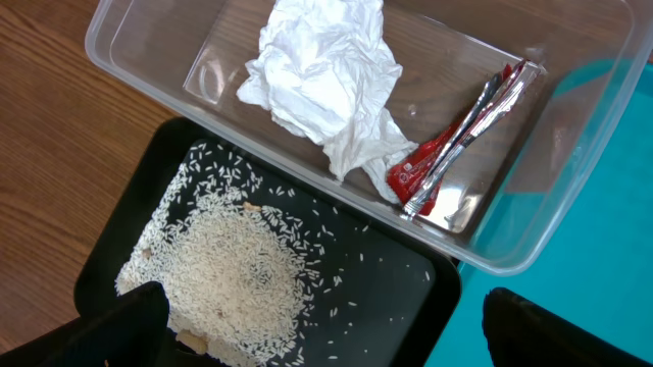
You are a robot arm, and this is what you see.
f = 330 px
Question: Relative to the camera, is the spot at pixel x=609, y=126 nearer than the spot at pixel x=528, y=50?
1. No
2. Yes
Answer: 2. Yes

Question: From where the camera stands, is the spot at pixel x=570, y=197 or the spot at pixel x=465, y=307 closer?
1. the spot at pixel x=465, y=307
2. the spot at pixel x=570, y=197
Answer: 2. the spot at pixel x=570, y=197

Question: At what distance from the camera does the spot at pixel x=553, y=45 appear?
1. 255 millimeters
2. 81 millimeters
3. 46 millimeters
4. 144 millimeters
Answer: 1. 255 millimeters

